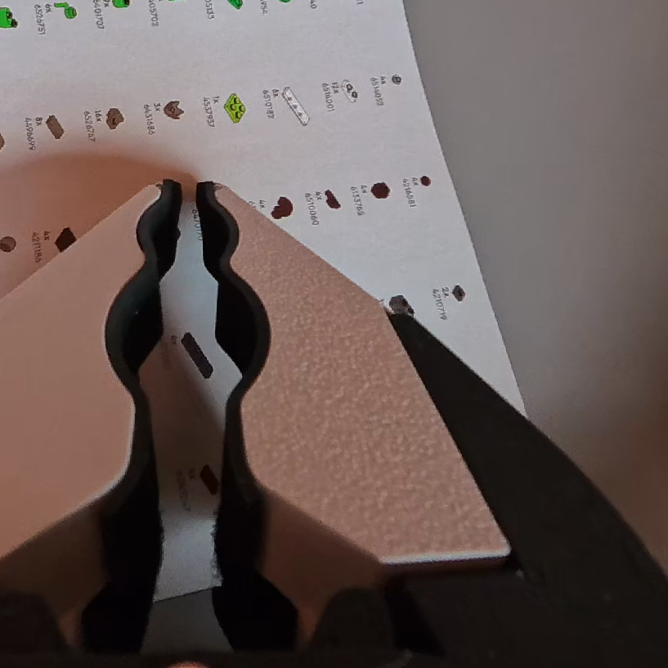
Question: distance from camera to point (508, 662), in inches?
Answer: 2.6

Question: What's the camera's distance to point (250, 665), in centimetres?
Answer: 5.7

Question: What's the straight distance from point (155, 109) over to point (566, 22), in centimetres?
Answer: 12.0

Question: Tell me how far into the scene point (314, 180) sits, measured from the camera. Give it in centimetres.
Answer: 16.0

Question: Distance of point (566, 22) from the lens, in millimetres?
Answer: 192

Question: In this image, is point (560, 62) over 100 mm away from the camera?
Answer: yes

